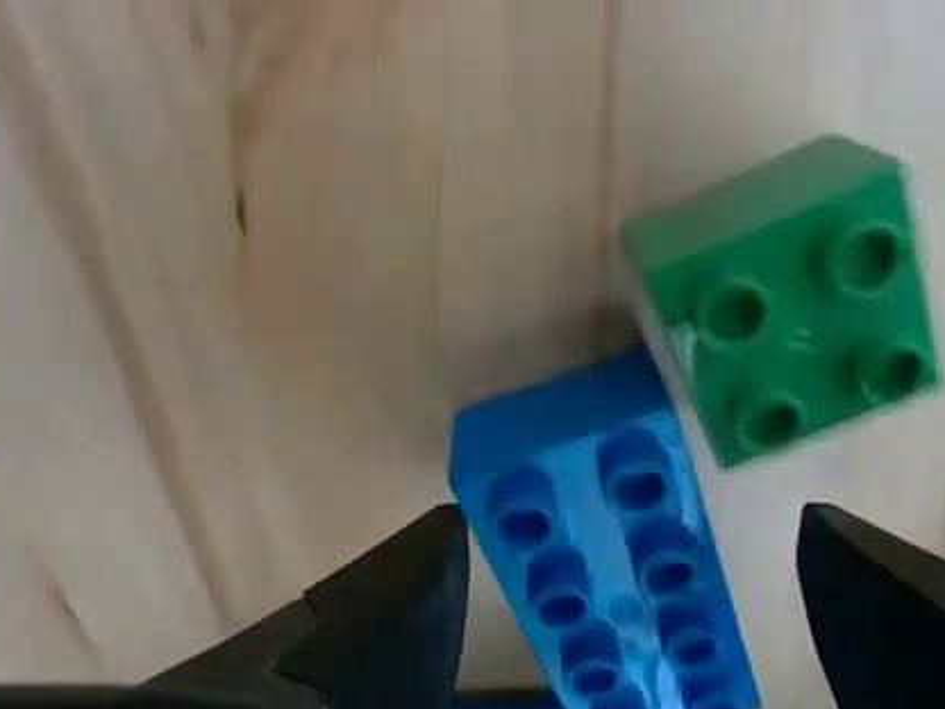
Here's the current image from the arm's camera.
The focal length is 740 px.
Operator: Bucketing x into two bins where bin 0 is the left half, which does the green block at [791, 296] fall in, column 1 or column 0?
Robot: Column 1
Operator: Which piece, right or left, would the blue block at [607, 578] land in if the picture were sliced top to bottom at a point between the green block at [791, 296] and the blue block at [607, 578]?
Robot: Left
